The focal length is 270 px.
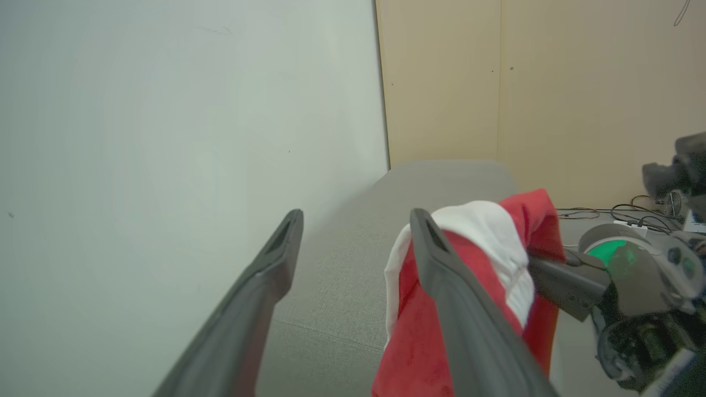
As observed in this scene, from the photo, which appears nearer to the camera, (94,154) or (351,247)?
(94,154)

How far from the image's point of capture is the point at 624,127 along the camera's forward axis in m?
1.107

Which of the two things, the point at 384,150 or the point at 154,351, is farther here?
the point at 384,150

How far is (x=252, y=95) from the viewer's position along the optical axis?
653 millimetres

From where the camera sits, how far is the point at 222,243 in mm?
587

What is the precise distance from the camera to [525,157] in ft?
4.105

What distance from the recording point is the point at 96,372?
0.377 meters

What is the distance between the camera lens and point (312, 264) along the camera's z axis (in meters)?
0.586

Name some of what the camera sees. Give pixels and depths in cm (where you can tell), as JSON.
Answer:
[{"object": "beige panel", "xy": [496, 82], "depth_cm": 116.7}, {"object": "clothing", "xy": [408, 347]}]

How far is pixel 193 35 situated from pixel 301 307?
55.5 centimetres

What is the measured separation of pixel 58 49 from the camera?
333 mm

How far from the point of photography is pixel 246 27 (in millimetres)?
623

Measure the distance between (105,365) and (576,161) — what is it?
165.6cm

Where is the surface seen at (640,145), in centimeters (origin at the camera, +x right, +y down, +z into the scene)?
(123.5, -19.3, 111.4)

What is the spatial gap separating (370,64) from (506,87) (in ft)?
2.012

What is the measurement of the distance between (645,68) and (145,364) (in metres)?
1.794

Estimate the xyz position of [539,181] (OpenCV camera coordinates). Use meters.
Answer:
(0.880, -0.045, 1.271)

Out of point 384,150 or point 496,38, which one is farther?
point 384,150
